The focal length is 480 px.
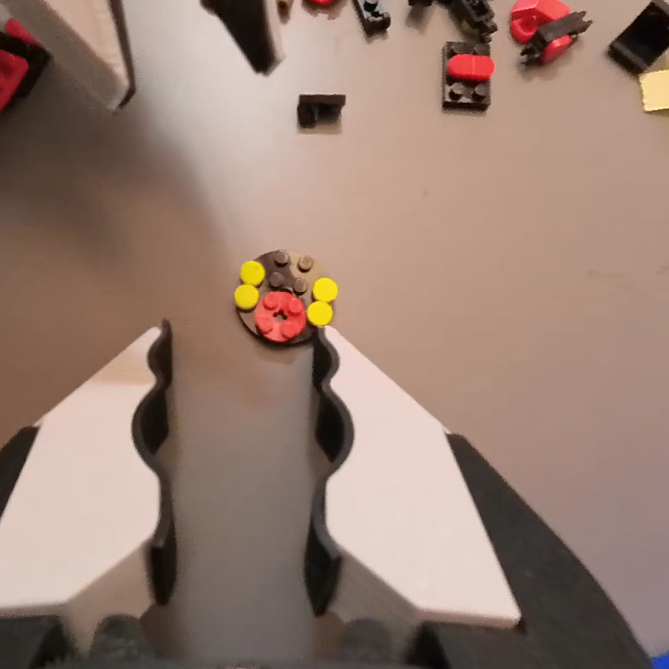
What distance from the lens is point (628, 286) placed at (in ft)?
0.608

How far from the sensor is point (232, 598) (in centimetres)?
13.6

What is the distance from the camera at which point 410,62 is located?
0.629 ft

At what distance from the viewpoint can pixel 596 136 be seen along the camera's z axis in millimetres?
197

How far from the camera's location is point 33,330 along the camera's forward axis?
14.2 centimetres

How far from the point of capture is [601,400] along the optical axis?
6.83 inches

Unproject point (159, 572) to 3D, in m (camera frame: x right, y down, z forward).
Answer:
(-0.027, 0.036, 0.066)

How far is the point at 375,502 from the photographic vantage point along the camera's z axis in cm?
7.8

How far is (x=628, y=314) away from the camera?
183mm

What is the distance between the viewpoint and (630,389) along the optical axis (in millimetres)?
176

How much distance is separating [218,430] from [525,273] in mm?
116

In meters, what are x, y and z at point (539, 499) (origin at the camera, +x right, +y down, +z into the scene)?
(0.062, 0.053, 0.162)

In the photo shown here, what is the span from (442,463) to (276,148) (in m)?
0.129

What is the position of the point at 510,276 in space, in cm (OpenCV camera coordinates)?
(5.7, -1.8, 17.8)
